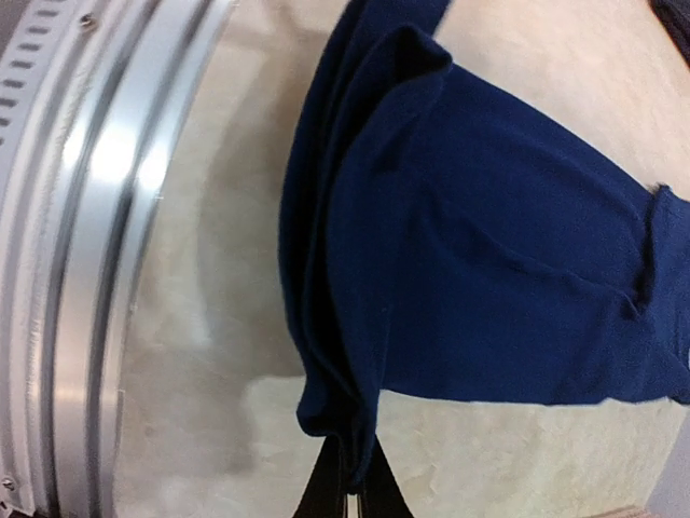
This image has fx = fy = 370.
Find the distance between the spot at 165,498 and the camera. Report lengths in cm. Maybe 17cm.
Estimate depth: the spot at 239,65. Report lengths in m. Close to 0.17m.
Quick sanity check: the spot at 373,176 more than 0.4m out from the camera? no
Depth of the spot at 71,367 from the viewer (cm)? 15cm or so.
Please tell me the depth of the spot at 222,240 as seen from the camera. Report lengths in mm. Roughly 170mm.
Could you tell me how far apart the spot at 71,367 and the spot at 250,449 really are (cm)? I'd say 11cm.
